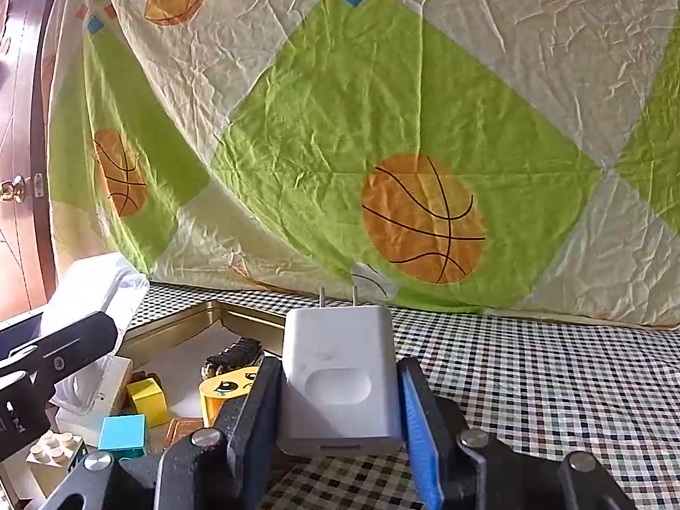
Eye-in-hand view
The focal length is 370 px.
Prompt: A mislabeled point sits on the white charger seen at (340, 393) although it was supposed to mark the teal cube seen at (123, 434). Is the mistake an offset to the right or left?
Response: right

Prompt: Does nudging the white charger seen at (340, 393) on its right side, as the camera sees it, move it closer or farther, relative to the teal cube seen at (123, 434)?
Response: closer

